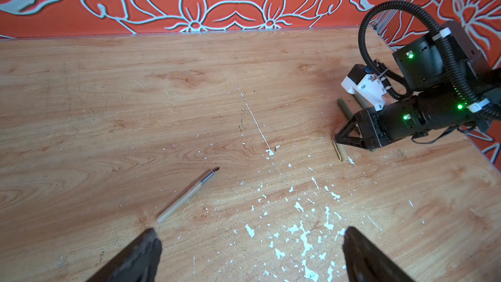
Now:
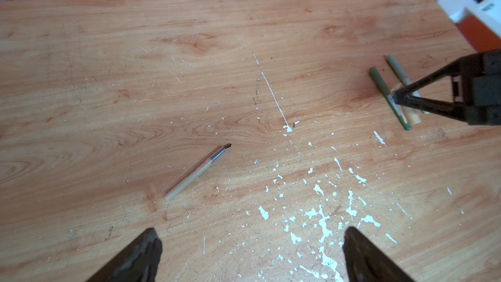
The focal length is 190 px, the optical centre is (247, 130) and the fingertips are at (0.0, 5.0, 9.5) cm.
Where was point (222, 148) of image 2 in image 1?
[211, 172]
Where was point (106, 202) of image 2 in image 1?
[98, 227]
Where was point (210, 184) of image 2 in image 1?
[199, 206]
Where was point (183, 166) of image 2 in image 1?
[175, 189]
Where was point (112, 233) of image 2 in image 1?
[103, 258]
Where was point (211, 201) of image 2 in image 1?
[200, 221]
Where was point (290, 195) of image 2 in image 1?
[273, 213]
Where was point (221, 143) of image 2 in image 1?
[210, 167]
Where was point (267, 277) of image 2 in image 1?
out of view
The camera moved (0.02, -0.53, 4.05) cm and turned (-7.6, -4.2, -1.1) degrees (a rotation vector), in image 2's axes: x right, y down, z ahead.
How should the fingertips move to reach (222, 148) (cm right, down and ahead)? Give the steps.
Same point in image 1: (211, 172)
Lens distortion: small
Corrected for the turn = (211, 172) rotated by (7.6, 4.2, 1.1) degrees = (225, 145)
Disparity in x = 225 − 222 = 3 px, too small to triangulate
Depth ≈ 30.6 cm
Right of the camera = (x − centre x) × depth / focal length = (222 − 247) × 30.6 / 190 = -4.0 cm
Down from the camera = (y − centre y) × depth / focal length = (148 − 130) × 30.6 / 190 = 2.9 cm
Offset = (right, down, depth) − fingertips = (-4.0, 2.9, 30.6) − (0.0, 5.0, 9.5) = (-4.0, -2.1, 21.1) cm
If I closed now, would that point be between the fingertips? no
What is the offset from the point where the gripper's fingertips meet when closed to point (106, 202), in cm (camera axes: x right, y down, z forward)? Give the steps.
Same point in image 1: (98, 227)
Lens distortion: small
Corrected for the turn = (98, 227) rotated by (7.6, 4.2, 1.1) degrees = (125, 191)
Disparity in x = 125 − 106 = 19 px
Pixels from centre = 125 − 247 = -122 px
Depth = (focal length × move right − pixels from centre × move ahead) / disparity = (190 × 0.02 − (-122) × 4.05) / 19 = (3.8 − (-494.1)) / 19 = 497.9 / 19 = 26.2 cm
Right of the camera ≈ -19.6 cm
Down from the camera ≈ 9.5 cm
Offset = (right, down, depth) − fingertips = (-19.6, 9.5, 26.2) − (0.0, 5.0, 9.5) = (-19.6, 4.5, 16.7) cm
If I closed now, would that point be between the fingertips? no
